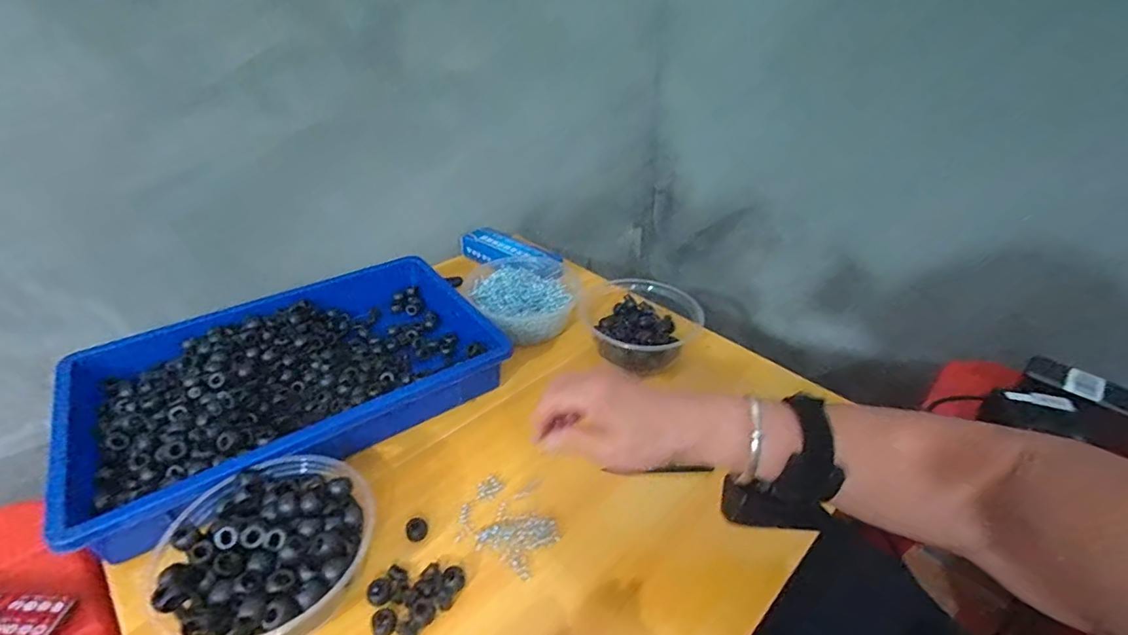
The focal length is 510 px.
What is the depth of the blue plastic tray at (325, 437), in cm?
50.9
